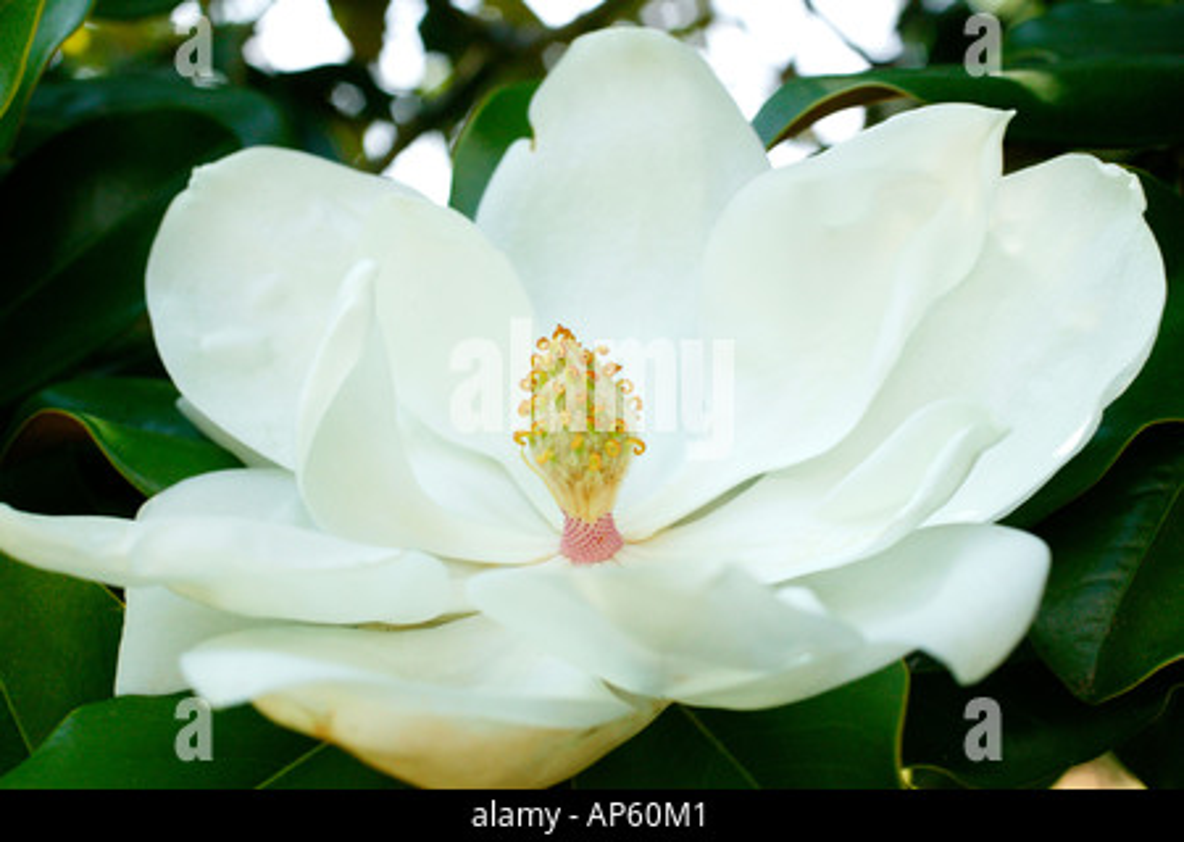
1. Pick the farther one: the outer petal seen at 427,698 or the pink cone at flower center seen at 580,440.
The pink cone at flower center.
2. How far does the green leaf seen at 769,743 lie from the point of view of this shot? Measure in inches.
Approximately 17.1 in.
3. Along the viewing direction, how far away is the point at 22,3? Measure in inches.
Approximately 20.8 in.
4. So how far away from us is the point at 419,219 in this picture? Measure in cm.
Approximately 50.9 cm.
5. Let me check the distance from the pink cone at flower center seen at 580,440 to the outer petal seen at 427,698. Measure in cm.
Approximately 12.7 cm.
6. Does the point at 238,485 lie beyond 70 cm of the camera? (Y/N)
N.
